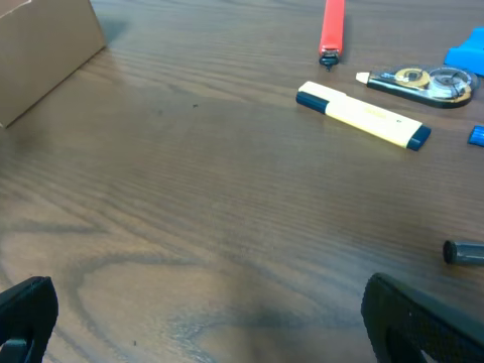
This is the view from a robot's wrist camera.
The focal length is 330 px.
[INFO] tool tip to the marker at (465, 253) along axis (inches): 3.5
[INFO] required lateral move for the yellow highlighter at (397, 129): right
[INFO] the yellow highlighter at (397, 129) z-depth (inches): 10.4
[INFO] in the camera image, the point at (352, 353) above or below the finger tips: below
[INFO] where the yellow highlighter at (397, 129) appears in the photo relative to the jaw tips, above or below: above
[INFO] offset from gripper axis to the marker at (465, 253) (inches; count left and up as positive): -6.1, -2.0
